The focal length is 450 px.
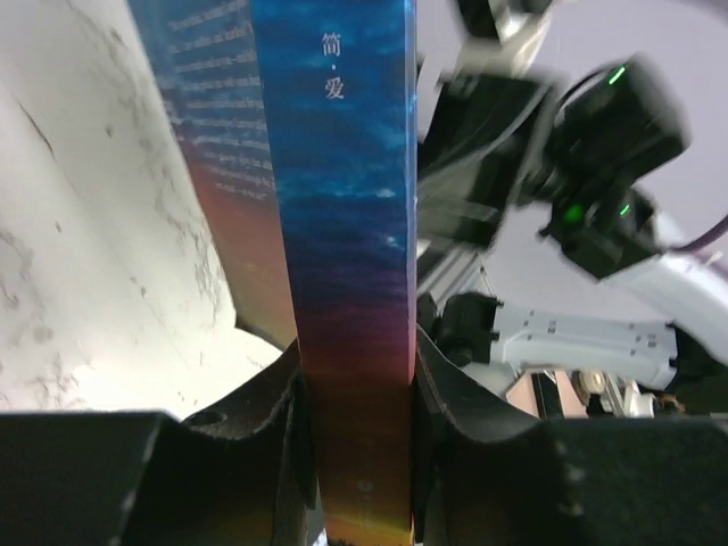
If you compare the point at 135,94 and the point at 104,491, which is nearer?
the point at 104,491

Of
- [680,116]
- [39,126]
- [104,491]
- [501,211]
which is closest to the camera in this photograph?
[104,491]

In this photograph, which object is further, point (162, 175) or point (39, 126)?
point (162, 175)

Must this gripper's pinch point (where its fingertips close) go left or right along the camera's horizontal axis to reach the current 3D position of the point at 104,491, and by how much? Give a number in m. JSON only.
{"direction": "left", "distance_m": 0.017}

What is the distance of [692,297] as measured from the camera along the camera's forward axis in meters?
0.39

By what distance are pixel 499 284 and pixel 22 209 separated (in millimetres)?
751

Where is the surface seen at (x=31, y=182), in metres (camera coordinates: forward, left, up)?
(0.346, 0.267, 0.073)

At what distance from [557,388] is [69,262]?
2.951ft

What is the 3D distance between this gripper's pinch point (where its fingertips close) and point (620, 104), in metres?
0.24

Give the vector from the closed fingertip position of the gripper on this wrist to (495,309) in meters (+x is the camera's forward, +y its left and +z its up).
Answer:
(0.396, -0.155, -0.025)

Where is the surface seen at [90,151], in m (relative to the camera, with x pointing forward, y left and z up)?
(0.383, 0.244, 0.107)

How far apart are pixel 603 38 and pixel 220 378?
0.65 meters

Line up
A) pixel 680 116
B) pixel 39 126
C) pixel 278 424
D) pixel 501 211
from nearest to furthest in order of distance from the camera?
pixel 278 424 → pixel 501 211 → pixel 680 116 → pixel 39 126

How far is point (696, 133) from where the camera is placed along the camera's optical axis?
1.954ft

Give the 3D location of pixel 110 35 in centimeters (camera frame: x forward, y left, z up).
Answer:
(41.6, 24.6, 22.6)

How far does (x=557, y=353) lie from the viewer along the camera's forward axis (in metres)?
0.50

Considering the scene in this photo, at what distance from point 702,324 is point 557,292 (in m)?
0.41

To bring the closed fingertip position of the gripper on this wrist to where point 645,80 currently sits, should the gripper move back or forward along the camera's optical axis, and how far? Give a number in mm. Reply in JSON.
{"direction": "forward", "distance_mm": 122}

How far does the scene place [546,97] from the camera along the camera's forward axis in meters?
0.23

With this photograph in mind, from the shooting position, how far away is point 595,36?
0.60 meters

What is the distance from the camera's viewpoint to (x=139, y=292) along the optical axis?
1.283 ft

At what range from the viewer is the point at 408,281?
8.6cm

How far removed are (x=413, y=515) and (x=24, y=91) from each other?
1.419ft

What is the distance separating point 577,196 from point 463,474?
0.34m

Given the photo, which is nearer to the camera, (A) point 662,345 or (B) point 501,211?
(B) point 501,211

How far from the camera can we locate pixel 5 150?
0.34 metres

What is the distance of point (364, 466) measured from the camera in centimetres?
10.9
